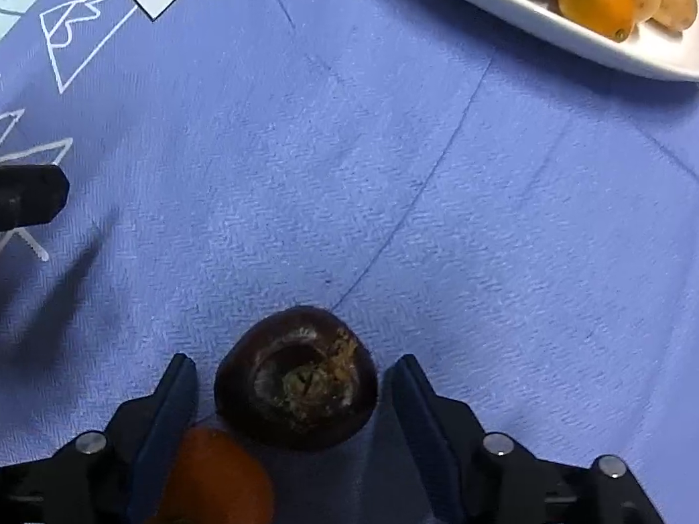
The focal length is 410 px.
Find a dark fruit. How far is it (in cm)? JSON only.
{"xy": [296, 384], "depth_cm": 11.1}
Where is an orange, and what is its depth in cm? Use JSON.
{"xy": [214, 514], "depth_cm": 9.4}
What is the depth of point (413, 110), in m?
0.146
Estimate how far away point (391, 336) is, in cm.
12.8
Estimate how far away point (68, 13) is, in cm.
19.9
